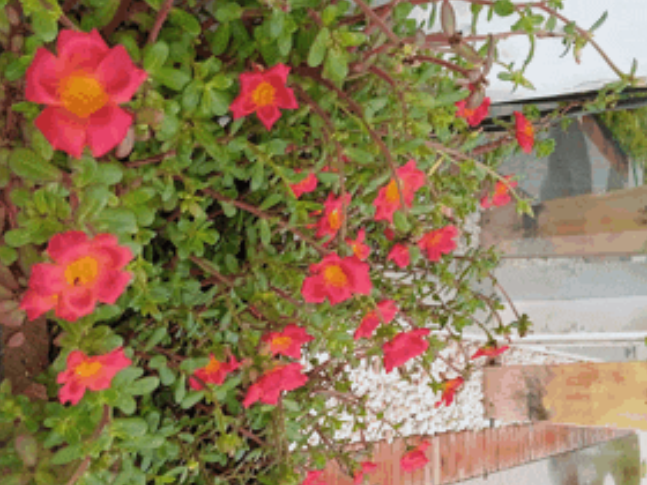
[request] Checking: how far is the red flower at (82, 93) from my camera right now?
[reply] 30 centimeters
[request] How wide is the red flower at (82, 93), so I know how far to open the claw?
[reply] 4 centimeters
